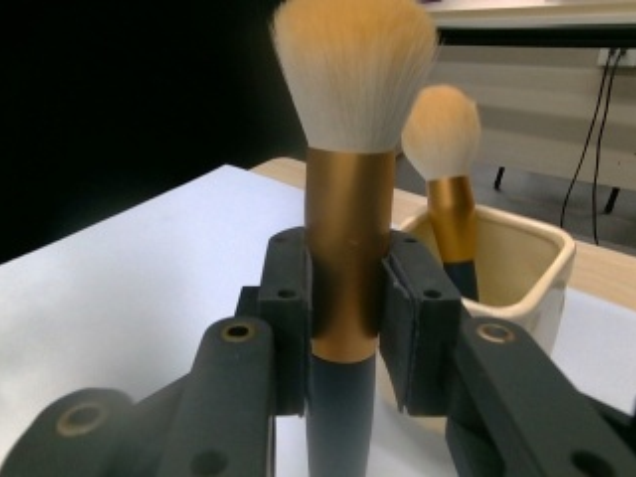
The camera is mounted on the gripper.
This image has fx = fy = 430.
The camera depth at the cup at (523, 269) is 24.0 cm.
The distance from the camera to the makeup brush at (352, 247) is 7.8 cm.
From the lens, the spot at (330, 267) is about 8.1 cm away.
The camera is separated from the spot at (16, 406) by 30.0 cm.
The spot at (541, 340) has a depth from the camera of 20.6 cm.
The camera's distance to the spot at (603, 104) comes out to 119.9 cm.
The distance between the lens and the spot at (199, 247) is 45.2 cm.
